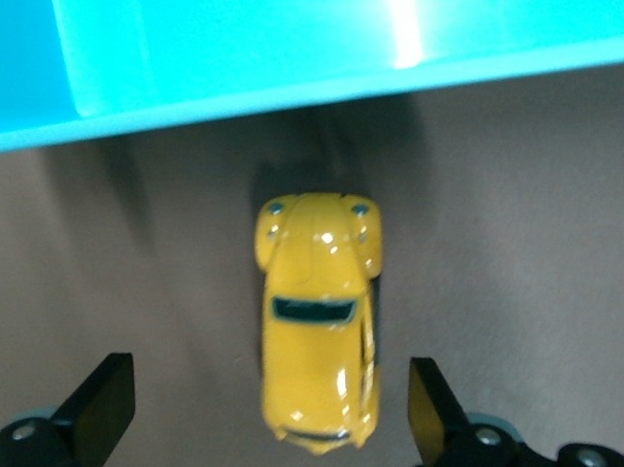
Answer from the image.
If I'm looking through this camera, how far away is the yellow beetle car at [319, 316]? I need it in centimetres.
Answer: The camera is separated from the yellow beetle car at [319, 316] by 16.6 centimetres.
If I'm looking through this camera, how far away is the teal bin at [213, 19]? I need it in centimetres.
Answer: The camera is separated from the teal bin at [213, 19] by 18.5 centimetres.
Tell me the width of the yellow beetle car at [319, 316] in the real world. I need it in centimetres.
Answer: The yellow beetle car at [319, 316] is approximately 4.1 centimetres in width.
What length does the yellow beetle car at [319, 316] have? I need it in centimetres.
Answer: A ruler laid along the yellow beetle car at [319, 316] would read about 10.0 centimetres.
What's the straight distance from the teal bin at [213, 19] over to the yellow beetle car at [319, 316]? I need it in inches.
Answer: The distance of the teal bin at [213, 19] from the yellow beetle car at [319, 316] is about 4.8 inches.
